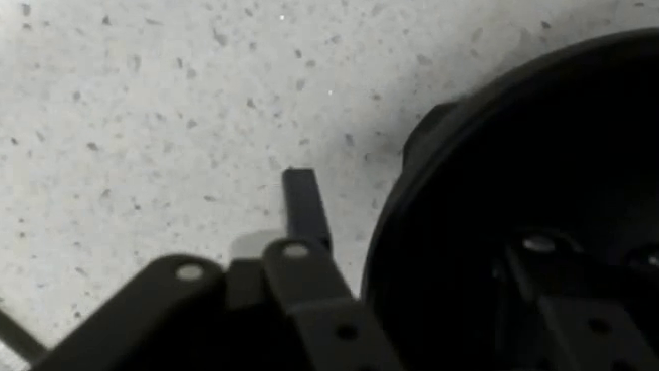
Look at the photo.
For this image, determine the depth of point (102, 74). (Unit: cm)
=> approximately 19.4 cm
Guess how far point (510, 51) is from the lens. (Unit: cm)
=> approximately 20.7 cm
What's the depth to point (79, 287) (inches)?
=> approximately 8.5 in
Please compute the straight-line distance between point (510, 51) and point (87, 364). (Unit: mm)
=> approximately 150 mm
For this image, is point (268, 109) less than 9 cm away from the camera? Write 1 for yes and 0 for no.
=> 0
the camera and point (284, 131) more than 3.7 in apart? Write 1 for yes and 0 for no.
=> 1
